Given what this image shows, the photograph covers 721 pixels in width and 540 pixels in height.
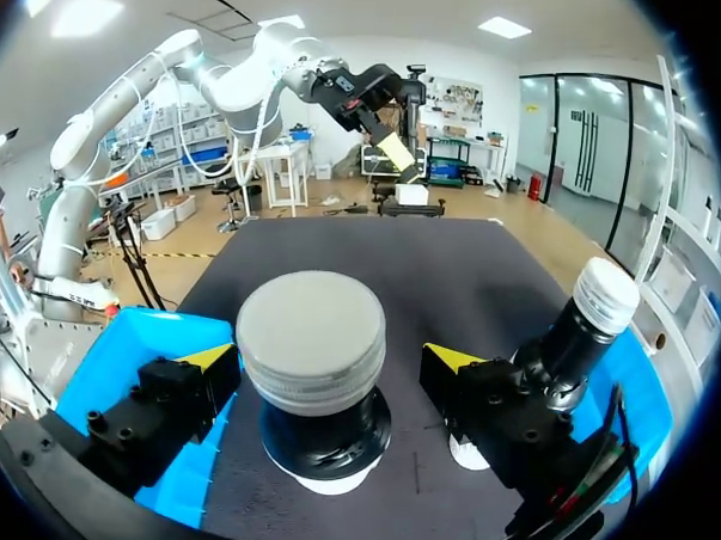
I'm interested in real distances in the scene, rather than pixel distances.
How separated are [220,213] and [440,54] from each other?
4.141 meters

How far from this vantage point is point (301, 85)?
0.283 meters

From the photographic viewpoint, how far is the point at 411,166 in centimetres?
25.6

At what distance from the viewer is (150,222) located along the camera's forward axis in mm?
1954

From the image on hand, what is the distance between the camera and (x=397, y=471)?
16.7 cm

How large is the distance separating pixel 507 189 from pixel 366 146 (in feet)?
8.073

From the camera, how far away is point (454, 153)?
11.970 feet

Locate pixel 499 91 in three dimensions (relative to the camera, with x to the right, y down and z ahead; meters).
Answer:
(2.543, -3.101, 3.135)

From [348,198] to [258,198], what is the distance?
1051mm

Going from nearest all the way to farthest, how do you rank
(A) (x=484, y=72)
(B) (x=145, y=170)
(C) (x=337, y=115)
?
(C) (x=337, y=115), (B) (x=145, y=170), (A) (x=484, y=72)

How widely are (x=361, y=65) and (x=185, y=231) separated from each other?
3.452 m

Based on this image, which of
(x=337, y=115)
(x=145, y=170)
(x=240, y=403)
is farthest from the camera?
(x=145, y=170)

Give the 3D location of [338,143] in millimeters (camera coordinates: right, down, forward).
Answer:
(-315, -1991, 3639)

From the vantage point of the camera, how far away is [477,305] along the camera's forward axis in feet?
1.163

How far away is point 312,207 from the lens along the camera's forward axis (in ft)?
8.955

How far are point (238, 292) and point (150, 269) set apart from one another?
6.710 ft

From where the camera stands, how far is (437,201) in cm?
296.3

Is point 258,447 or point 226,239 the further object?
point 226,239

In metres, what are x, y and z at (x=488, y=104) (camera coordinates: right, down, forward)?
(2.311, -2.843, 3.307)

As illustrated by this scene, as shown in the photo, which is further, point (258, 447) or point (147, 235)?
point (147, 235)

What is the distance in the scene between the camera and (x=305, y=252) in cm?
46.5

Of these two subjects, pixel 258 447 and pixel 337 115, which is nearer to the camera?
pixel 258 447

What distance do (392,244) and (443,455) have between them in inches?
15.42
